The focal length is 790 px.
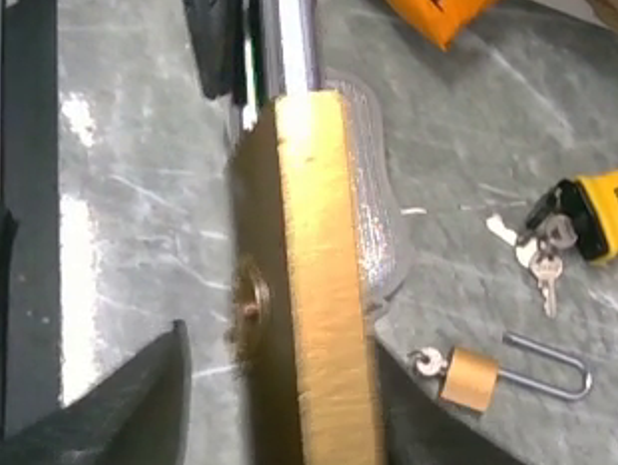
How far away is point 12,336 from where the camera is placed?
0.431m

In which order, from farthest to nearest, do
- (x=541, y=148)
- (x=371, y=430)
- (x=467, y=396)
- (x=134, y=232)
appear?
(x=541, y=148), (x=134, y=232), (x=467, y=396), (x=371, y=430)

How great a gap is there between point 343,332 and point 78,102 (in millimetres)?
422

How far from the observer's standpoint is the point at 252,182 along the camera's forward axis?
0.357ft

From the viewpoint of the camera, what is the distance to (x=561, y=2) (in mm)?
497

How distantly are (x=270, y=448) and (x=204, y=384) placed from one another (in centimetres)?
33.0

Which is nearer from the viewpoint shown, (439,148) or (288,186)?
(288,186)

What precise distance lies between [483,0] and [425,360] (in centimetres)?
21.6

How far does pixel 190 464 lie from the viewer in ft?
1.338

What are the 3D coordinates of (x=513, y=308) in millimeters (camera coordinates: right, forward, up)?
(116, 447, -43)

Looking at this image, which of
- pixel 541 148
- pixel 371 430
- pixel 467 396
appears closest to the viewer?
pixel 371 430

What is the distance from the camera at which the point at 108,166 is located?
0.465 m

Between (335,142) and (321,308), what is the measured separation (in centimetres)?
2.1

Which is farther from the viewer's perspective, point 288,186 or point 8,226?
point 8,226

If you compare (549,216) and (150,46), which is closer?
(549,216)

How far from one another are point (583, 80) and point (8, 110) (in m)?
0.358

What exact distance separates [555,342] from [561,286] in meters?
0.034

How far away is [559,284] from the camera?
1.487 feet

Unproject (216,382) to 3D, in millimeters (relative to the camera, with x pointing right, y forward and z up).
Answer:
(-50, 423, -81)

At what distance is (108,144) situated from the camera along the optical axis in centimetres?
47.0

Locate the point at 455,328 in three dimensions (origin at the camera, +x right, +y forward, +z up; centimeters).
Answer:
(8.2, 44.1, -5.4)

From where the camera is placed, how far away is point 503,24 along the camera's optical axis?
0.513m

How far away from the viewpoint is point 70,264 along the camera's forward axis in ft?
1.452
